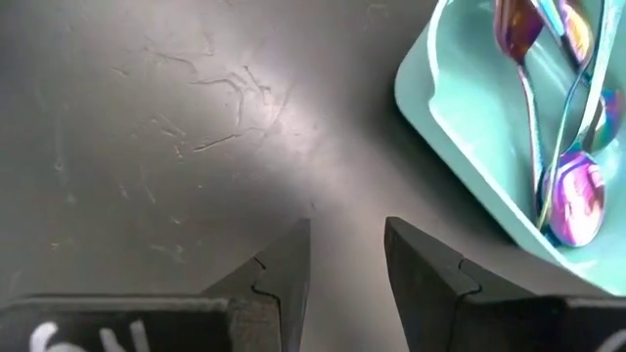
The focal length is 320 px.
How far are the tips of the gripper jaws from the iridescent spoon at x=574, y=201 in inches? A rough figure will do. Just the number.
Answer:
8
